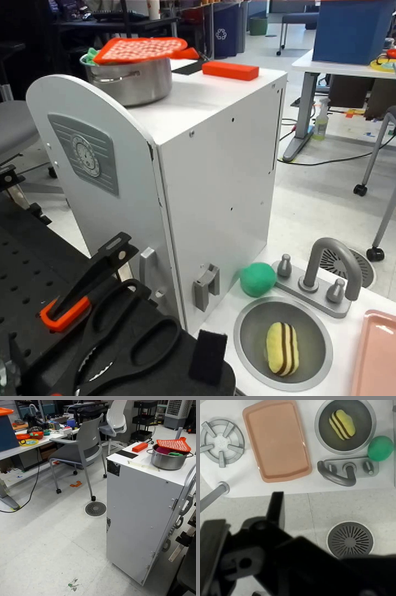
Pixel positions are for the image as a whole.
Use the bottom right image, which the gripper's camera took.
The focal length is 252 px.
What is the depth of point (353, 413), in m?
0.677
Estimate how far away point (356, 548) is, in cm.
130.2
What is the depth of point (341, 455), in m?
0.717
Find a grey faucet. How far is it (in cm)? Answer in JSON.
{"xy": [341, 480], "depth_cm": 56.8}
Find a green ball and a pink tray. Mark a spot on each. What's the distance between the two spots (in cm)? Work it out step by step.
Green ball: at (380, 448), depth ≈ 64.6 cm
Pink tray: at (277, 439), depth ≈ 70.1 cm
Offset across the image ≈ 27.2 cm
Depth offset = 70.1 - 64.6 = 5.5 cm
Total distance = √(offset across the image² + depth offset²) = √(27.2² + 5.5²) = 27.8 cm
